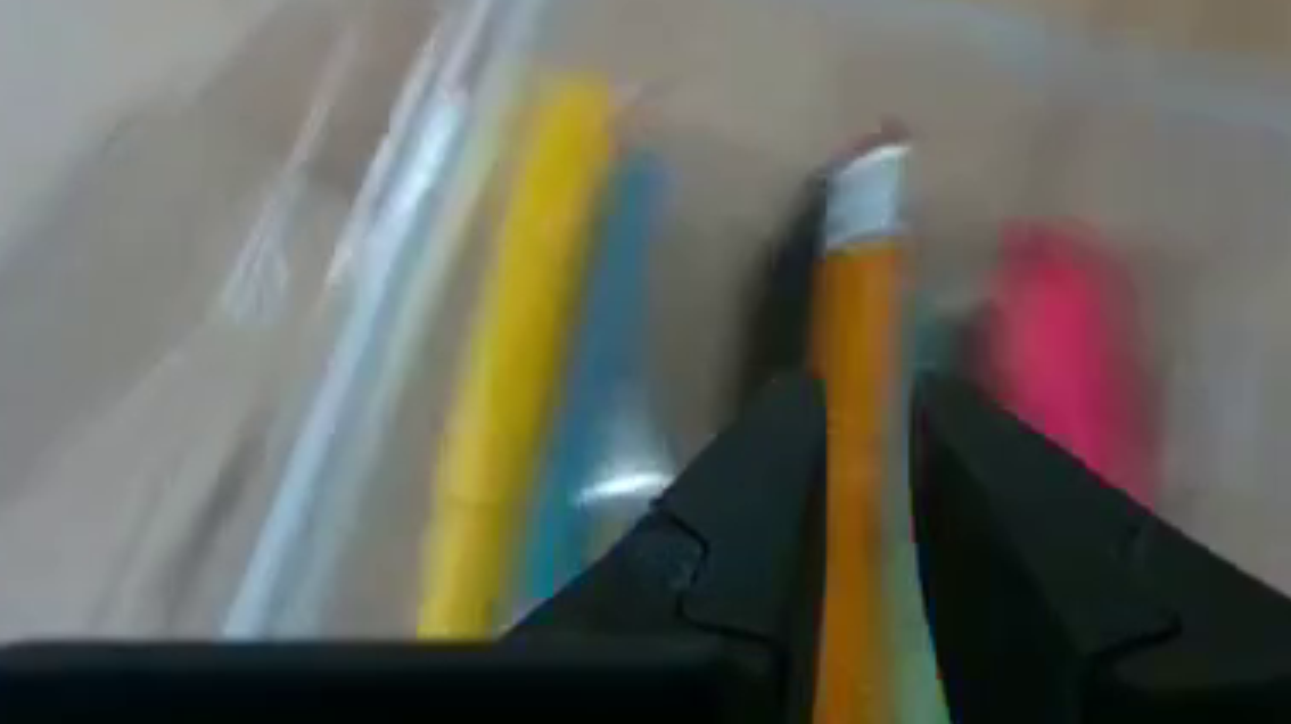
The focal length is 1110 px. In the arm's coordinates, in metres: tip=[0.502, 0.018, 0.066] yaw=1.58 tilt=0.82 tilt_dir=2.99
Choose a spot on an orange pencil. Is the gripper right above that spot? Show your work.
Orange pencil: pixel (855, 353)
Going straight down, the gripper lands at: (777, 551)
Offset right in the image ≈ 0.008 m
Offset up in the image ≈ 0.024 m
Image right, in the arm's axes = (cos(yaw), sin(yaw)) = (cos(1.58), sin(1.58)) = (-0.009, 1.000)
Image up, in the arm's axes = (-sin(yaw), cos(yaw)) = (-1.000, -0.009)
Move = offset right · image right + offset up · image up = 0.008 · (-0.009, 1.000) + 0.024 · (-1.000, -0.009) = (-0.024, 0.008) m
New position = tip + move = (0.502, 0.018) + (-0.024, 0.008) = (0.478, 0.026) m
Distance to move = √((-0.024)² + 0.008²) = 0.025 m
Lined up (within 0.02 m)? 0.025 ≥ 0.02, so no
